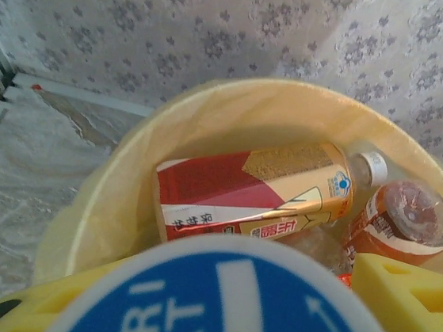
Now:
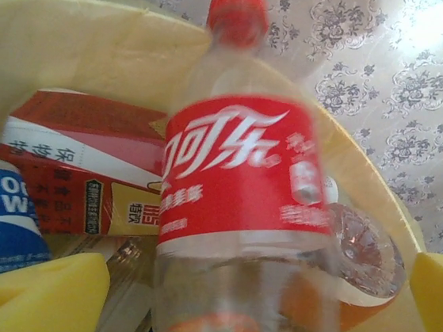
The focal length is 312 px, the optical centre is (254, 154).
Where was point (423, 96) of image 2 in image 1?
[440, 30]
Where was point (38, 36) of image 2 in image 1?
[155, 142]
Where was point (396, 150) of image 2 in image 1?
[420, 81]
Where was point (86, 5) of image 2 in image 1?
[179, 107]
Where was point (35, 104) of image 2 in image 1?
[165, 186]
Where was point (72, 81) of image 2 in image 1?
[172, 151]
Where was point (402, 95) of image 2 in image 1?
[419, 34]
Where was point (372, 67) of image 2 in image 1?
[386, 18]
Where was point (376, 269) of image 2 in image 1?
[434, 225]
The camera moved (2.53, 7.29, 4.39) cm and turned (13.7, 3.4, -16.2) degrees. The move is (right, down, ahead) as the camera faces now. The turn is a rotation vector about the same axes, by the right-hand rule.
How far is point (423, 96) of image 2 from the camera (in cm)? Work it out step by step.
Same point in image 1: (440, 30)
Lens distortion: small
Corrected for the turn = (440, 30) rotated by (-13.7, -3.4, 16.2) degrees = (424, 161)
Disparity in y = 161 − 96 = 65 px
Pixels from centre = 161 − 154 = 7 px
Depth = (focal length × move down − pixels from centre × move ahead) ÷ disparity = (312 × 7.29 − 7 × 4.39) ÷ 65 = (2274.48 − 30.73) ÷ 65 = 2243.75 ÷ 65 = 34.5 cm
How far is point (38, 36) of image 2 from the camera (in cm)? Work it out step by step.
Same point in image 1: (155, 142)
Lens distortion: small
Corrected for the turn = (155, 142) rotated by (-13.7, -3.4, 16.2) degrees = (130, 186)
Disparity in y = 186 − 36 = 150 px
Pixels from centre = 186 − 154 = 32 px
Depth = (focal length × move down − pixels from centre × move ahead) ÷ disparity = (312 × 7.29 − 32 × 4.39) ÷ 150 = (2274.48 − 140.48) ÷ 150 = 2134 ÷ 150 = 14.2 cm
